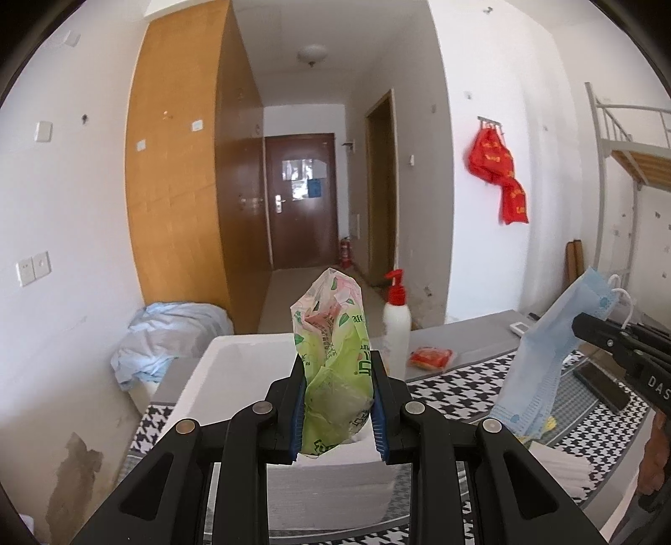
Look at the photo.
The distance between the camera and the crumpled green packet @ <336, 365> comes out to 0.093m.
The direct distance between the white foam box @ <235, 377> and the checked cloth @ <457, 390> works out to 0.356m.
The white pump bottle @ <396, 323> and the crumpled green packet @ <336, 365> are 0.301m apart.
